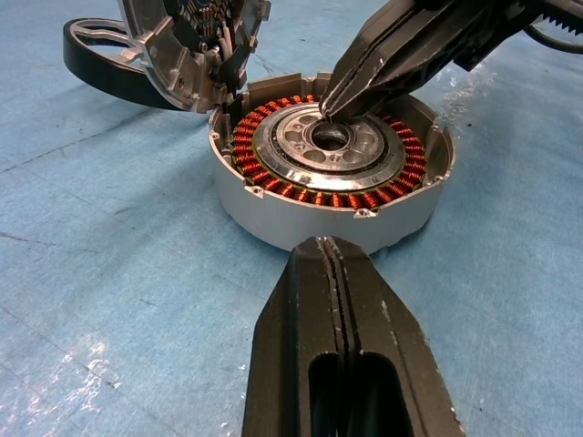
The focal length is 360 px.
Input: Estimate depth: point 474,134.
Output: 0.208 m
Input: So how far away from us is point 372,42 in this picture?
Output: 0.136 m
Input: Could you estimate how far point 331,158 is from the camera?
Output: 0.135 m
Input: Estimate depth: point 242,173.
Output: 0.131 m
Input: What's the z-distance of point 365,217 from the camera?
Output: 0.111 m
Input: Report the point-to-point distance between point 242,173 and point 45,287.
Output: 0.076 m
Input: Point 45,287 — depth?
Output: 0.119 m
Input: How far is point 15,281 from where the picture was taken?
Output: 0.119 m
